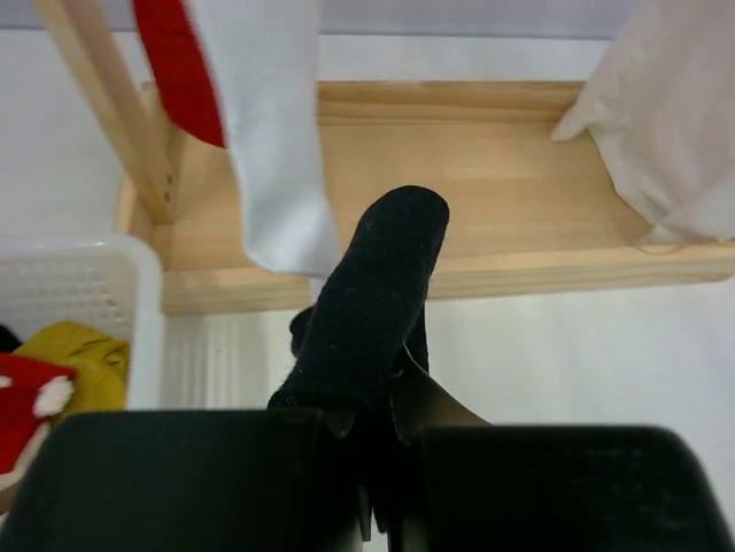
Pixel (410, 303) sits 11.5 centimetres from the camera.
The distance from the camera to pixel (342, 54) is 57.0 centimetres.
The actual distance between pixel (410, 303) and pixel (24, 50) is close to 64.8 centimetres.
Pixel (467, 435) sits 3.3 centimetres from the camera.
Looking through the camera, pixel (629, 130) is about 47.6 centimetres away.
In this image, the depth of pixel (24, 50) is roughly 52.4 centimetres.
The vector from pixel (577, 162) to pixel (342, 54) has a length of 31.8 centimetres.
